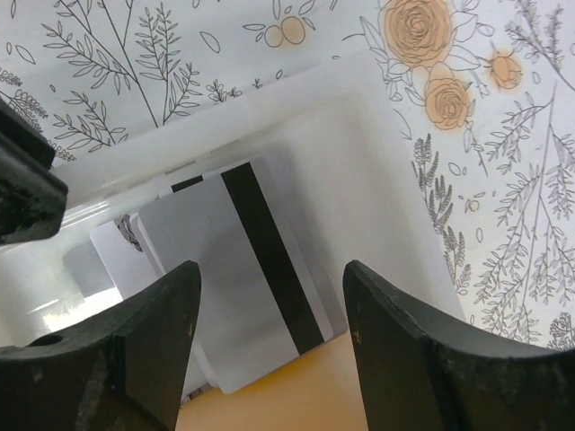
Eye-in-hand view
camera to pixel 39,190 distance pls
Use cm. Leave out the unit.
7.7
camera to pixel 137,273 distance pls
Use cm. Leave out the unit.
16.8
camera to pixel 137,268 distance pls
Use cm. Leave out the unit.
16.8
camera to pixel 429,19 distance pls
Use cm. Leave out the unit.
19.9
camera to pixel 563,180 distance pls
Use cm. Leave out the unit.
22.7
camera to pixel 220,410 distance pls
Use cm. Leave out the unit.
16.9
